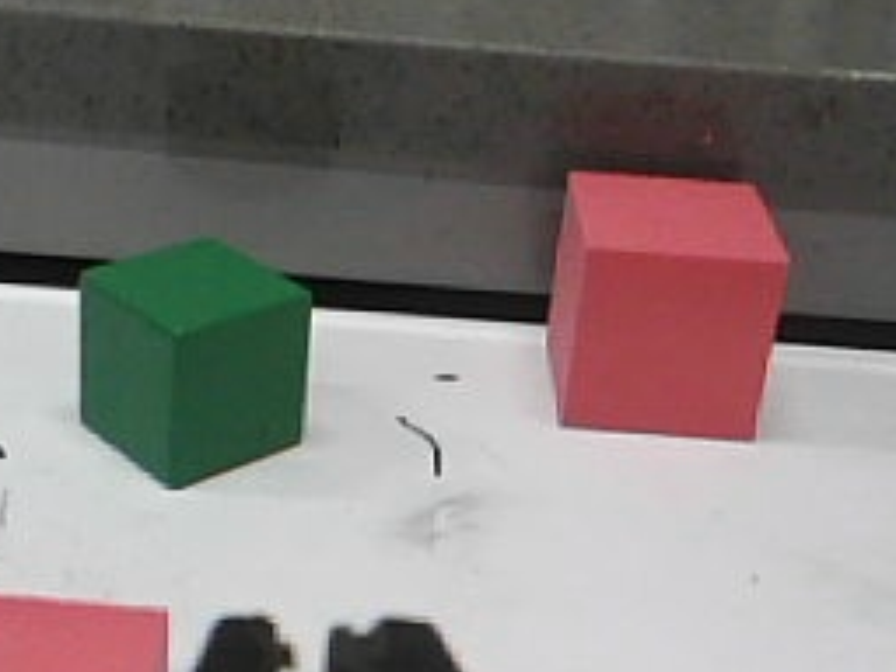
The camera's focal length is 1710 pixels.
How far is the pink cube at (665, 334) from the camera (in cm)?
53.4
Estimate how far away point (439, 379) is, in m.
0.544
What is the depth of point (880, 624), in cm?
44.2
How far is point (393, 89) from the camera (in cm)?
54.9
